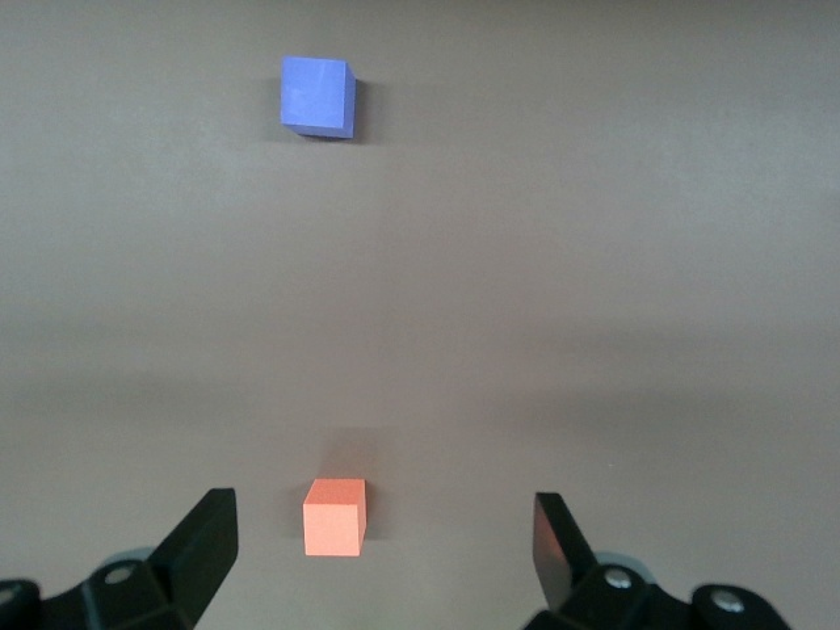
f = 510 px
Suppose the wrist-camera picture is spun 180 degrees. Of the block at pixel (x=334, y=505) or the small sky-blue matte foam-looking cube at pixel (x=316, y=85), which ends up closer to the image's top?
the block
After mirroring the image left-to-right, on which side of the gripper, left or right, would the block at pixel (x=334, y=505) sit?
right
